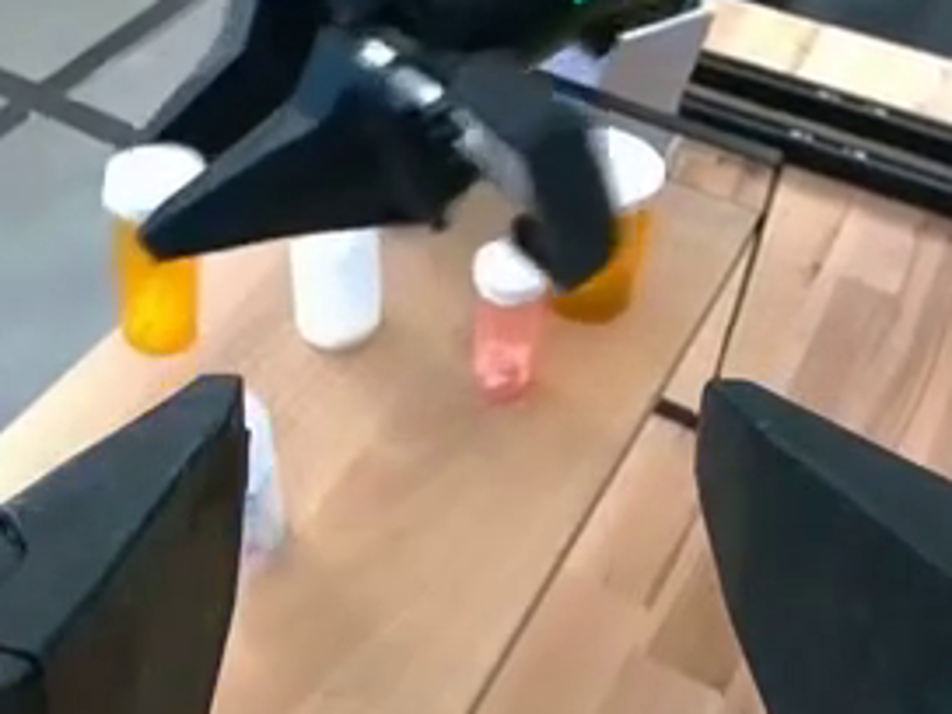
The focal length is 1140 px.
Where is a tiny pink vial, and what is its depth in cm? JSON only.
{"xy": [512, 320], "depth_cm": 40.1}
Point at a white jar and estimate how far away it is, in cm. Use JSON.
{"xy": [327, 292], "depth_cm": 42.9}
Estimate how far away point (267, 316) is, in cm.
46.0
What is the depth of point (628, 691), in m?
0.494
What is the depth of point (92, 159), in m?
2.083
